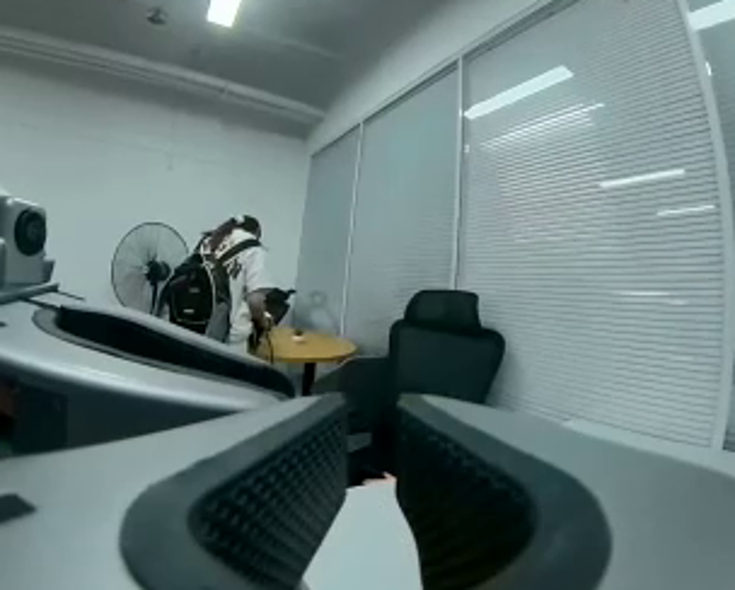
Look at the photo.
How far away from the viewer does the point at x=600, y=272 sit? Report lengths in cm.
102.7 centimeters
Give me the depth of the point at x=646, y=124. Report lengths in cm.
85.3 centimeters
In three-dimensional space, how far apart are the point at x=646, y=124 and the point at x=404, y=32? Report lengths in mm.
1742 millimeters
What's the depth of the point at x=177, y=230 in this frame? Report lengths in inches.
113.5 inches
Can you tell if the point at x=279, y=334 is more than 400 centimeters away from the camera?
no
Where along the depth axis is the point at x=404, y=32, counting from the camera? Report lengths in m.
1.951 meters
